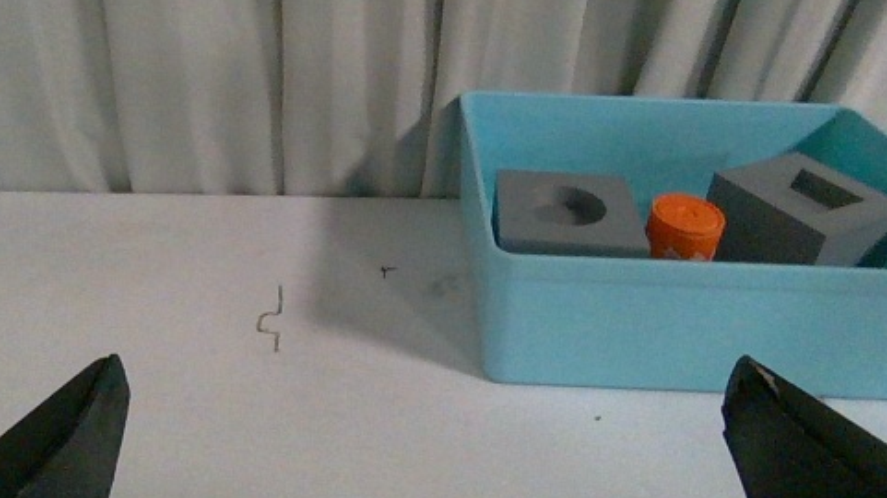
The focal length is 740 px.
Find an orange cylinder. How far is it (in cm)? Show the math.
Pixel: (686, 225)
Endpoints: (648, 226), (723, 226)
Size in the image = 723 − 648 = 75 px
True size ≈ 4.7 cm
Depth = focal length × true size ÷ size in the image = 740 × 4.7 ÷ 75 = 46.4 cm
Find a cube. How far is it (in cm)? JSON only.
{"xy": [793, 209], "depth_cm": 49.0}
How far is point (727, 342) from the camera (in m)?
0.433
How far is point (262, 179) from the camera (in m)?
0.645
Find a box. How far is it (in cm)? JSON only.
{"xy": [646, 323], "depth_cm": 42.7}
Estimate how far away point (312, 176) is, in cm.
64.3
